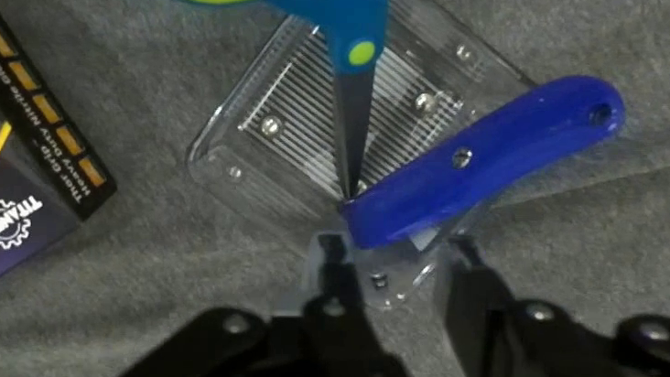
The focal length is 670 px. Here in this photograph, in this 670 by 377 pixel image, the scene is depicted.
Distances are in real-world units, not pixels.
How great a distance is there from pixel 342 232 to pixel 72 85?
0.145m

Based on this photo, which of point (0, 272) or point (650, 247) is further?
point (650, 247)

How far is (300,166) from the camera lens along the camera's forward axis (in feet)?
1.039

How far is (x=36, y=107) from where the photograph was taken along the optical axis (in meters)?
0.283

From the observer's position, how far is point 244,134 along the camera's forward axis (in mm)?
313

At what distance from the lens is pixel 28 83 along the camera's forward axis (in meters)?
0.287

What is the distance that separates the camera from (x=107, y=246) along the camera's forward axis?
326mm

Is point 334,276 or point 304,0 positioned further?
point 304,0

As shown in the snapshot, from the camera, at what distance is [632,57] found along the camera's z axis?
0.319 m

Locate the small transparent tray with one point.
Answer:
(281, 135)

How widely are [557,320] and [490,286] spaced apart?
0.057 feet

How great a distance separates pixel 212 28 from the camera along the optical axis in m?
0.304

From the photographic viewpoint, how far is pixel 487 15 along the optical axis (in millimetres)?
311

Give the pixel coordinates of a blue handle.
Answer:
(492,151)

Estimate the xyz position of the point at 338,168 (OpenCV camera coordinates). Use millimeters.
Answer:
(1, -9, 307)

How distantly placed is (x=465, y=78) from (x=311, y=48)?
0.238 ft

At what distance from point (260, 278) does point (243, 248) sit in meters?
0.018

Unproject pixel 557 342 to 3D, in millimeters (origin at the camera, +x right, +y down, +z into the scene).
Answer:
(37, 26, 116)
